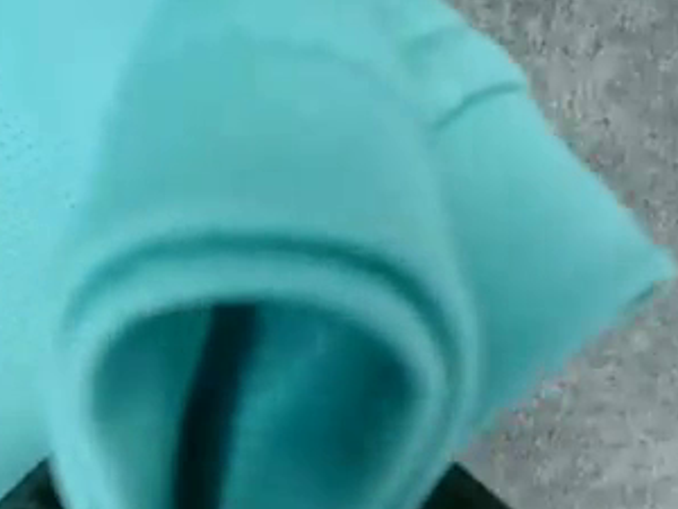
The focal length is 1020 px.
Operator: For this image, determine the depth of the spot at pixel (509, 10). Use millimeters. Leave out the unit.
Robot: 181
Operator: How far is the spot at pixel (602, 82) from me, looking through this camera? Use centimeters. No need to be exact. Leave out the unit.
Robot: 19
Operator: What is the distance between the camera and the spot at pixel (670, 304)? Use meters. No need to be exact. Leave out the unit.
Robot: 0.21
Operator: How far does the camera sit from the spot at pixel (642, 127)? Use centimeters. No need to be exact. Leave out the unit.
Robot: 20
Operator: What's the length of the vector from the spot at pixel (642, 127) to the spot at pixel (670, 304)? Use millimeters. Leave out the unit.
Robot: 39
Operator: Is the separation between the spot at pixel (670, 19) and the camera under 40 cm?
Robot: Yes.
